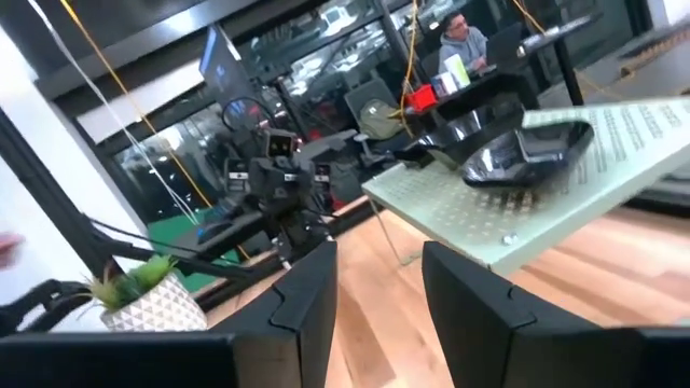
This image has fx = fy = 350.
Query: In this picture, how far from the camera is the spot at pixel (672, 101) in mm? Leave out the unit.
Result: 266
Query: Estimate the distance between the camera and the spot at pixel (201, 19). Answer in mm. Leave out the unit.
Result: 2930
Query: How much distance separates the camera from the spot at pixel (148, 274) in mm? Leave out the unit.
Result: 619
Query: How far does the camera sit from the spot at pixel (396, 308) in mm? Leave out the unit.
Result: 433
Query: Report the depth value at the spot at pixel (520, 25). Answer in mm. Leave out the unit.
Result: 2592
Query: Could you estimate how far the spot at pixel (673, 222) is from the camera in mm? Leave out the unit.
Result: 341
